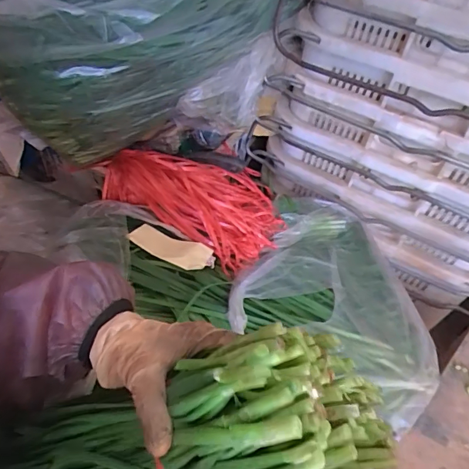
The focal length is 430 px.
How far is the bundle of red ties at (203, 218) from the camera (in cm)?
70.3
